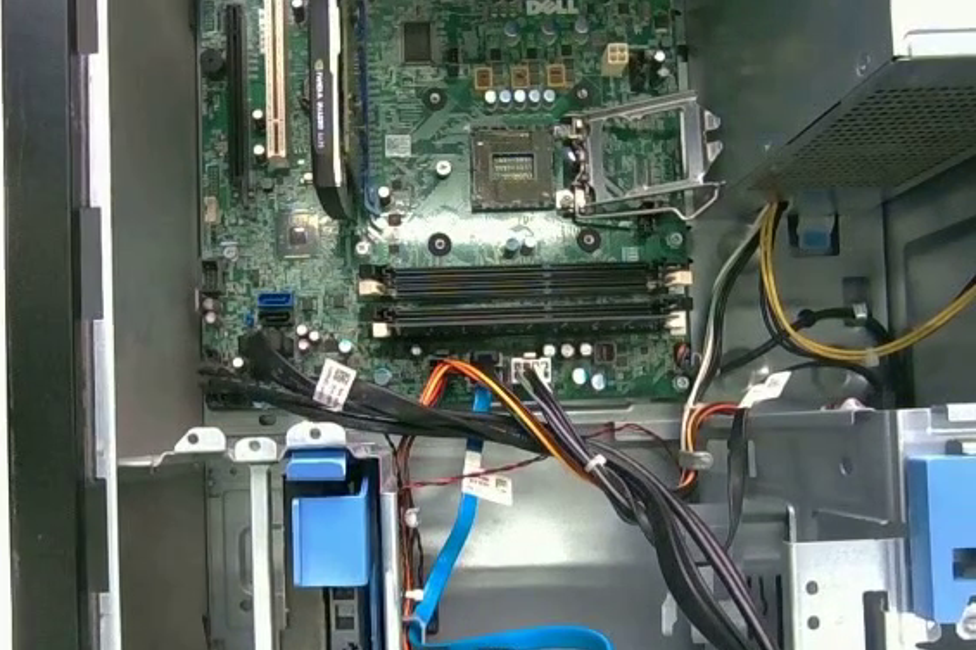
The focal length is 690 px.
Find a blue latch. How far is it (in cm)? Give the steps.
Pixel: (938, 481)
Edges: (941, 455), (941, 623)
Size in pixels = 623 - 455 = 168 px
Physical size ~ 4.6 cm
Depth = focal length * physical size / size in pixels = 690 * 4.6 / 168 = 18.9 cm
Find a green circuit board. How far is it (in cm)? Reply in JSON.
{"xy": [463, 80], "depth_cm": 34.7}
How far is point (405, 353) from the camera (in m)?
0.341
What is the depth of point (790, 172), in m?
0.293
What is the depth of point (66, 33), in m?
0.188
